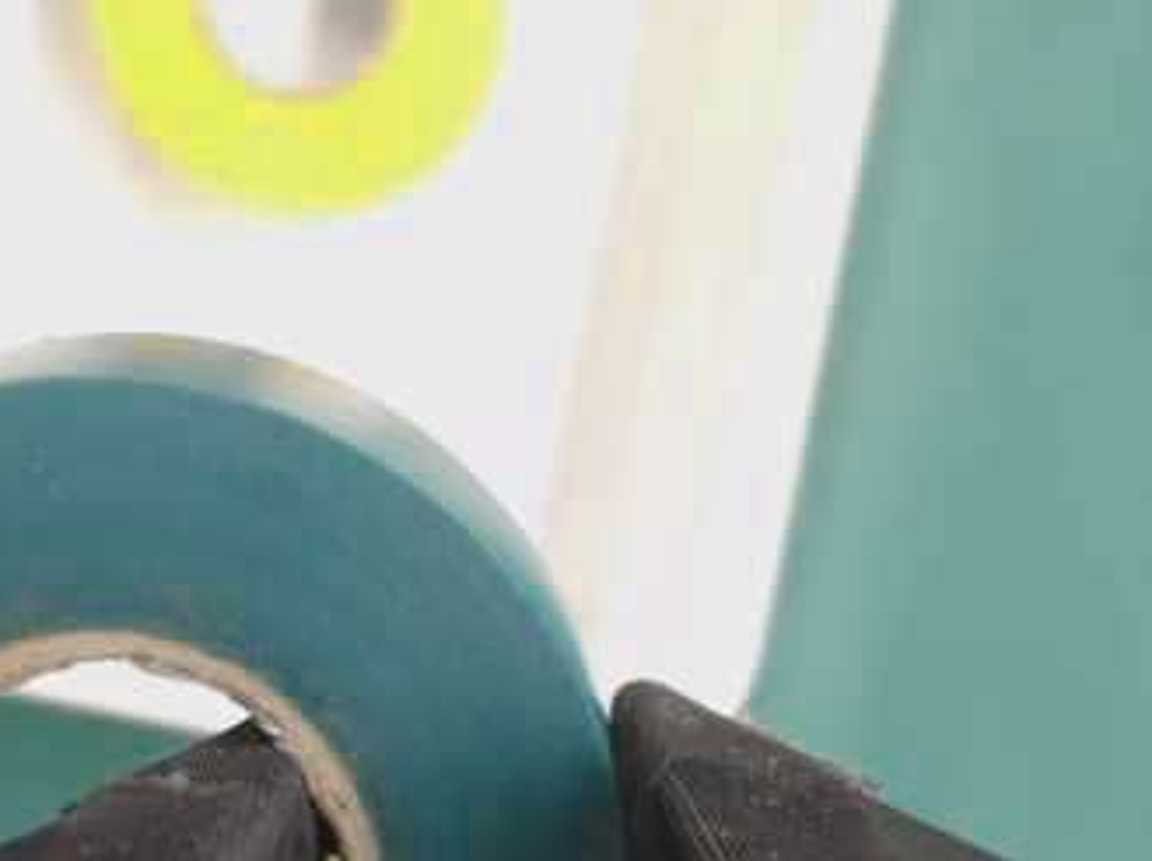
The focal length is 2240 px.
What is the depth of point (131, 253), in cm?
42.5
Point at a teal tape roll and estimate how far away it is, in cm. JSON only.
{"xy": [208, 512], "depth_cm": 14.0}
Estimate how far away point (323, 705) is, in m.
0.145
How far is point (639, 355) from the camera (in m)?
0.420
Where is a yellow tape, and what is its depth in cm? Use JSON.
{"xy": [309, 152], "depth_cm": 40.1}
